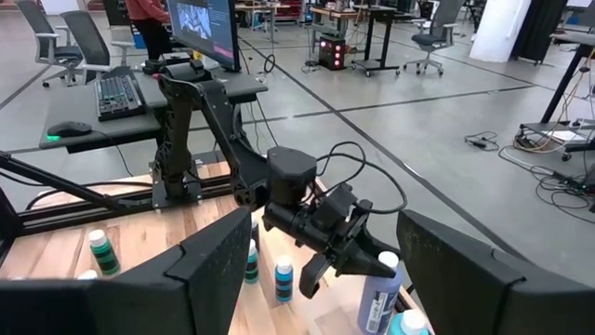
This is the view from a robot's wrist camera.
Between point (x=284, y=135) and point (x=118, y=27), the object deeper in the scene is point (x=118, y=27).
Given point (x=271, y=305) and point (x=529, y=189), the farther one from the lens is point (x=529, y=189).
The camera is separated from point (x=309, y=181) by 0.430 m.
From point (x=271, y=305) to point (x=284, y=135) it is 2.586 m.
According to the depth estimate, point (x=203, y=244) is 0.075 m from the camera.
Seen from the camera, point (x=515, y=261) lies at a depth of 0.066 m.
